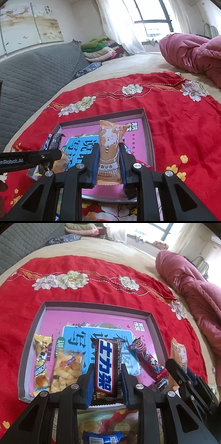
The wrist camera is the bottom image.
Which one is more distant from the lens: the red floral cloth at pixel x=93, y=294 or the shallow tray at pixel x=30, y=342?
The red floral cloth.
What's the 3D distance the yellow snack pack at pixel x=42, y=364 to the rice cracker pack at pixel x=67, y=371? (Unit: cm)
About 4.7 cm.
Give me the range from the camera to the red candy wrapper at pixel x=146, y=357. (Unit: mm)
About 210 mm.
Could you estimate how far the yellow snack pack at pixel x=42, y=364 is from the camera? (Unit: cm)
About 14.1 cm.
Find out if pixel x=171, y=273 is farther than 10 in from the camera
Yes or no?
Yes.
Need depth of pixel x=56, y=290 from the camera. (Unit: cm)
About 27.6 cm.
